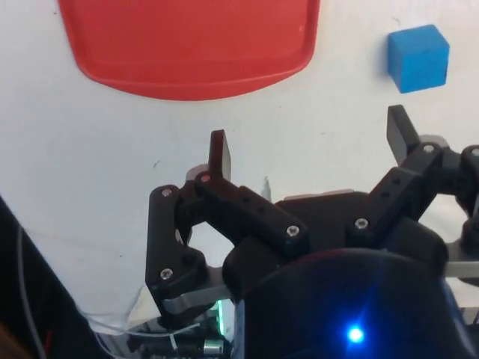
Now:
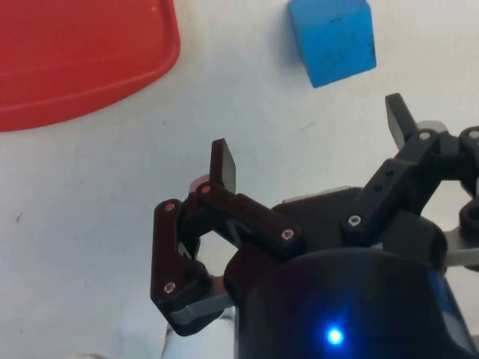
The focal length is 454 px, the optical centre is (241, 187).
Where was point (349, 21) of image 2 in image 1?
[434, 53]
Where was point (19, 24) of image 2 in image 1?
[211, 29]
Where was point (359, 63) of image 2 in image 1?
[434, 81]
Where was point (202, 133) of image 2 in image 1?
[305, 117]
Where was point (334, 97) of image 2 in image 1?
[405, 102]
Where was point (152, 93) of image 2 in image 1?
[280, 85]
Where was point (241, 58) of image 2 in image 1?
[347, 67]
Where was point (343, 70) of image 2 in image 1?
[423, 84]
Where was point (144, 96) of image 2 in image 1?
[274, 86]
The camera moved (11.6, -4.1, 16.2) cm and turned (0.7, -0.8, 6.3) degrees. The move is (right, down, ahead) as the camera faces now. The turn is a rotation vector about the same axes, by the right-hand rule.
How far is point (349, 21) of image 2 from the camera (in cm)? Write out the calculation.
In image 1: (434, 53)
Lens distortion: small
Without the rotation = (434, 53) rotated by (-0.7, 0.8, -6.3) degrees = (425, 38)
Disparity in x = 425 - 349 = 76 px
Pixels from centre = 425 - 241 = 184 px
Depth = (focal length * move right - pixels from centre * move ahead) / disparity = (454 * 11.6 - 184 * 16.2) / 76 = (5266.4 - 2980.8) / 76 = 2285.6 / 76 = 30.1 cm
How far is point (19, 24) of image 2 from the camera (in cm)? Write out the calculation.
In image 1: (211, 29)
Lens distortion: small
Without the rotation = (211, 29) rotated by (-0.7, 0.8, -6.3) degrees = (201, 39)
Disparity in x = 201 - 19 = 182 px
Pixels from centre = 201 - 241 = -40 px
Depth = (focal length * move right - pixels from centre * move ahead) / disparity = (454 * 11.6 - (-40) * 16.2) / 182 = (5266.4 - (-648)) / 182 = 5914.4 / 182 = 32.5 cm
